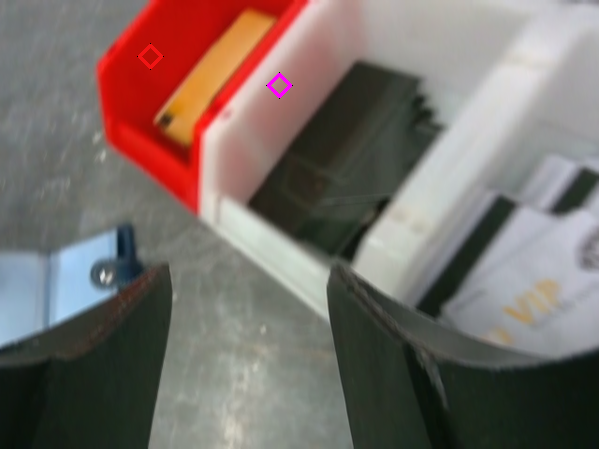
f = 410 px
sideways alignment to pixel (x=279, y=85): 1.7 centimetres to the right.
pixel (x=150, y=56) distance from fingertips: 22.7 centimetres.
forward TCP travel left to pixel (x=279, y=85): 13.5 centimetres.
